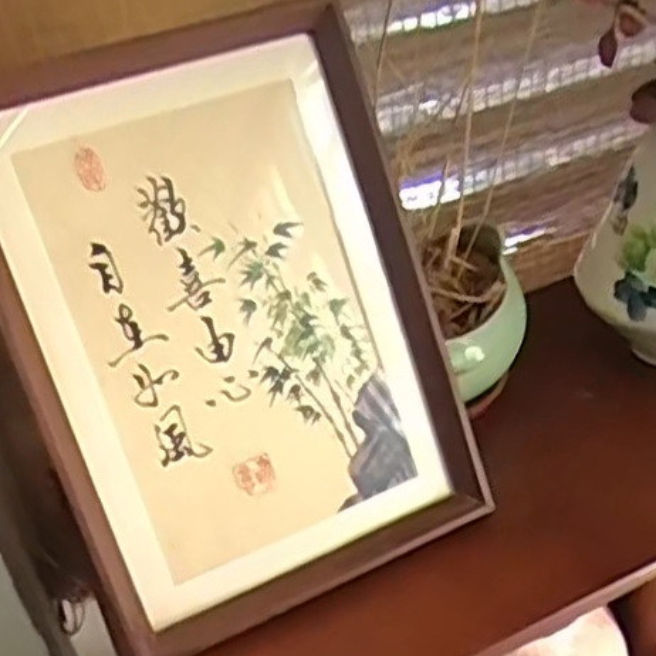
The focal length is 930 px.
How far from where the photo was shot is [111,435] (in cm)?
50.7

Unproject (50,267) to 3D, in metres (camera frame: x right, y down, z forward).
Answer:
(-0.145, -0.031, 0.497)

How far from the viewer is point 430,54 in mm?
784

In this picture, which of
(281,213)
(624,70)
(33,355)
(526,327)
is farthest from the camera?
(624,70)

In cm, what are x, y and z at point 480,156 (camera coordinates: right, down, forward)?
(13.6, -15.2, 83.8)

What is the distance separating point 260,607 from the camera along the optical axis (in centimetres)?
51.6

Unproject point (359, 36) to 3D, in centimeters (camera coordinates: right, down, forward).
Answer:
(2.5, -22.5, 73.8)

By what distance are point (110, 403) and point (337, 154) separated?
0.641 feet

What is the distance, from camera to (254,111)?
0.54 m

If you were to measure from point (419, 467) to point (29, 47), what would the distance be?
37.1 cm

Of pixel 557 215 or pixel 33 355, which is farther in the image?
pixel 557 215

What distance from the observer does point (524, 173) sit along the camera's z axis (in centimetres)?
84.3

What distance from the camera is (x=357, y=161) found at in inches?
21.83

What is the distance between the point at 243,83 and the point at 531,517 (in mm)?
322

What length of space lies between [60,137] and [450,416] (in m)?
0.27

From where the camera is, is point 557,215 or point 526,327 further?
point 557,215

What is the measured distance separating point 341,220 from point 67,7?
0.24 metres

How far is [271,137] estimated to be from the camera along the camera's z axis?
543mm

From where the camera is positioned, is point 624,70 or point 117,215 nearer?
point 117,215

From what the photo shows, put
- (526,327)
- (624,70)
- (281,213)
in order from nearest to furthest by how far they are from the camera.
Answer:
(281,213) < (526,327) < (624,70)

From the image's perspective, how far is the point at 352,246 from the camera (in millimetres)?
556

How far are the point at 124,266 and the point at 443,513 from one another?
0.781 feet

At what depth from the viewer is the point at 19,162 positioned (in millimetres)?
489
